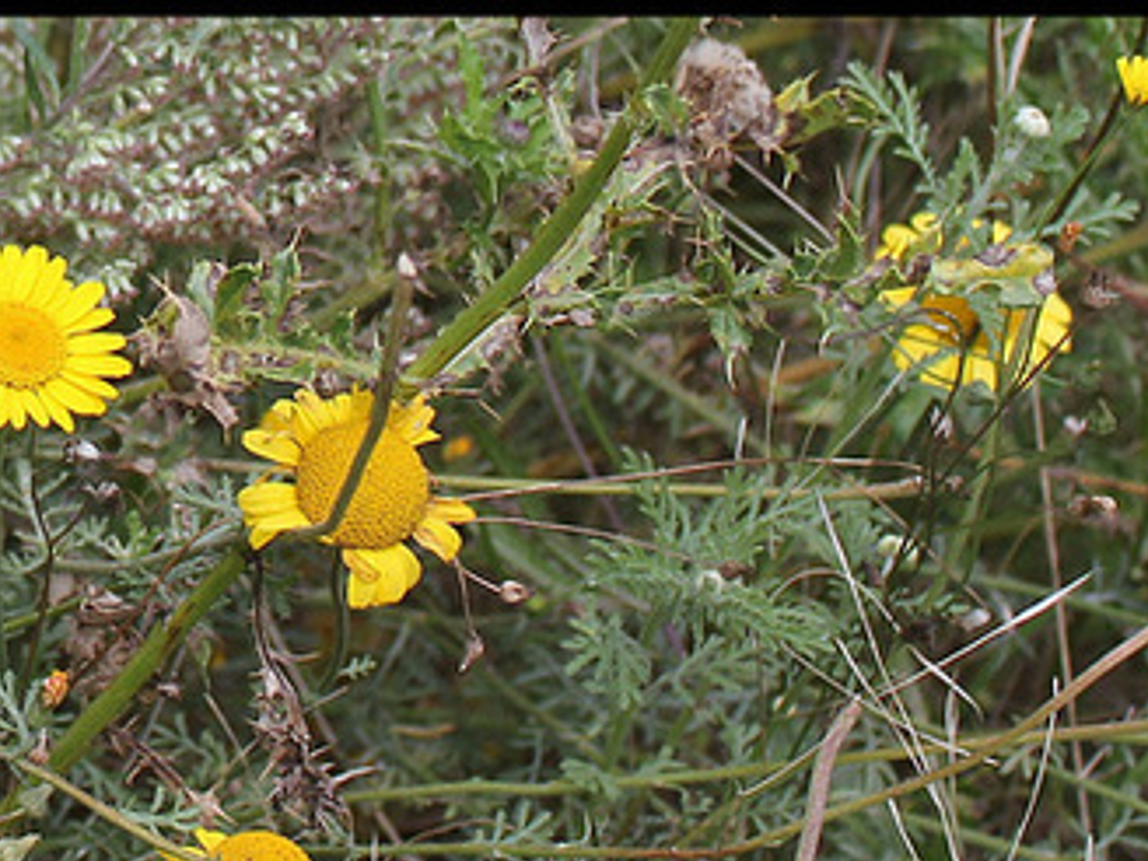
Seen from the camera, the yellow daisy flower located at x=376, y=491 lies at a depth of 14.4 in.
The yellow flower disc located at x=372, y=495 appears at a camera distance of 14.4 in.
Taking depth into account, the yellow daisy flower located at x=376, y=491 and the spot at x=306, y=120 are 3.7 in apart.
In the depth comparison of the spot at x=281, y=89 and the spot at x=1135, y=456, the closer one is the spot at x=281, y=89.
The distance between the lens and the spot at x=362, y=701 is 18.2 in.
The 3D distance between the spot at x=281, y=89 and the yellow flower disc located at x=372, y=495 comes to 3.8 in.
The distance between the camera and the spot at x=306, y=120 comes out to 17.2 in.
